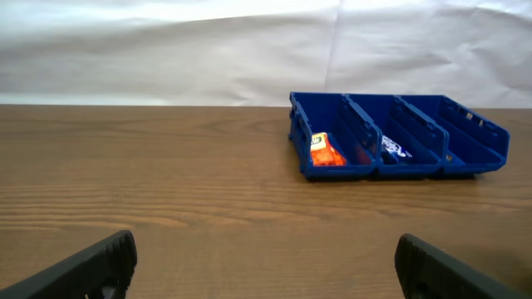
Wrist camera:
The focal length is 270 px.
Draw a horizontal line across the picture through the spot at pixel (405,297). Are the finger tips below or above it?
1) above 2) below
1) above
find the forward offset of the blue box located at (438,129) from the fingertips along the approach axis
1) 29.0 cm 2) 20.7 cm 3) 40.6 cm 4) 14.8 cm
1) 29.0 cm
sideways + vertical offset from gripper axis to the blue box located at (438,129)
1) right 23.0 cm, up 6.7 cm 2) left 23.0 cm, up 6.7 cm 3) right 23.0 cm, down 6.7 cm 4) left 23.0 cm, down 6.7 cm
3) right 23.0 cm, down 6.7 cm
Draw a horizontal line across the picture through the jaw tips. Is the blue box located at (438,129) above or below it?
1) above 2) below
1) above
